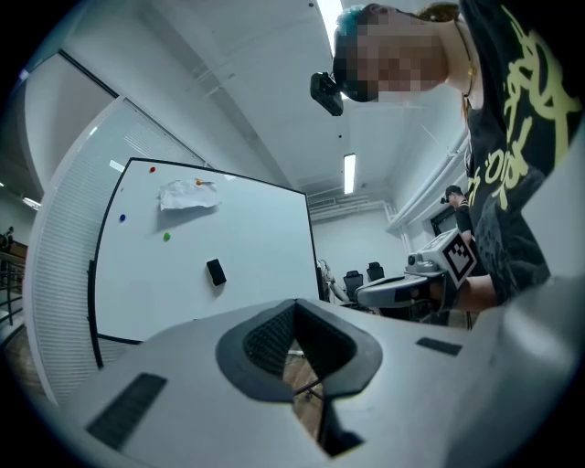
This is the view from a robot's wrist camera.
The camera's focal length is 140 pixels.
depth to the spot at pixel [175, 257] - 0.47 meters
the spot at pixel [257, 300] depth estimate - 0.60 meters
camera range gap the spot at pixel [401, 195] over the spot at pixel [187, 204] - 2.00 meters
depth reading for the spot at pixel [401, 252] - 2.71 meters
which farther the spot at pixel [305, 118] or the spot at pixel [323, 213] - The spot at pixel [323, 213]
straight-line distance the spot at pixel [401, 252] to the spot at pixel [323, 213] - 2.10 meters
